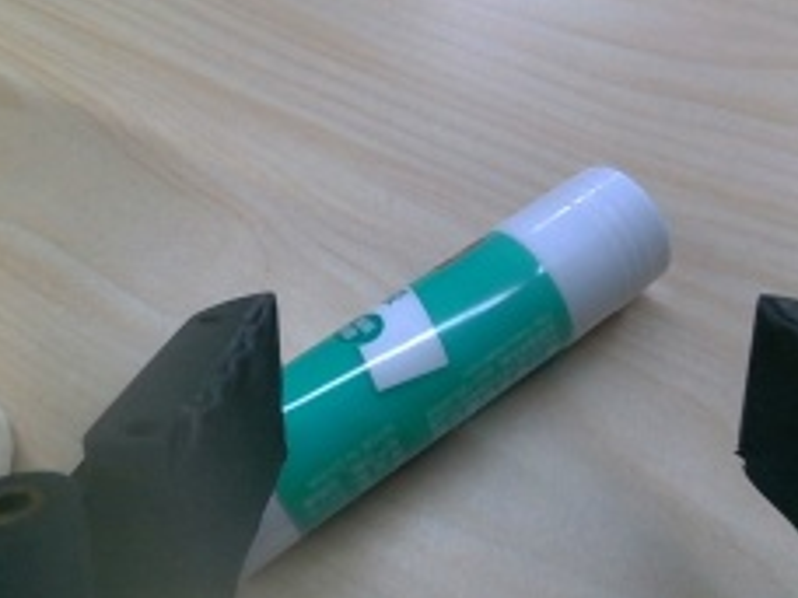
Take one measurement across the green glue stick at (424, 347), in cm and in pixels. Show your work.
Real size ≈ 2.4 cm
Endpoints: (390, 299), (471, 413)
Apparent size = sqrt((471 - 390)^2 + (413 - 299)^2) = 140 px
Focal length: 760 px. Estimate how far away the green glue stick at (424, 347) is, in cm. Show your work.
Depth = focal length * real size / apparent size = 760 * 2.4 / 140 = 13.0 cm
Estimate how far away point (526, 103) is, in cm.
19.1
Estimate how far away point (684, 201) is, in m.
0.170
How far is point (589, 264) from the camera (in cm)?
13.6
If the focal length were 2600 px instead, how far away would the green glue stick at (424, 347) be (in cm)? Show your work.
Depth = focal length * real size / apparent size = 2600 * 2.4 / 140 = 44.6 cm
